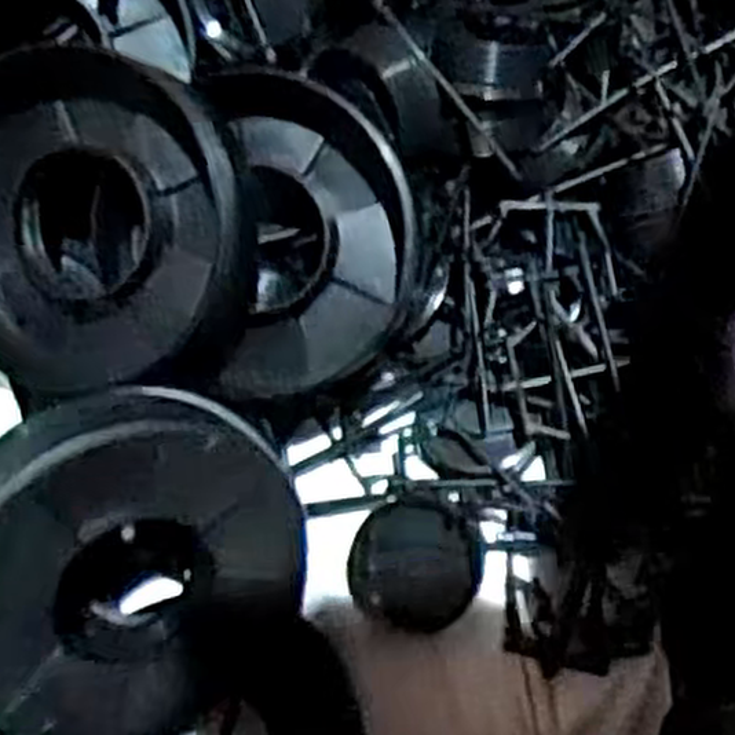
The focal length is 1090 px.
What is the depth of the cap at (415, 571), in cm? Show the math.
Edge pixels: (346, 563), (484, 563)
True span ≈ 7.2 cm
Span in pixels = 484 − 346 = 138 px
Distance = focal length × true span ÷ span in pixels = 1090 × 7.2 ÷ 138 = 56.9 cm
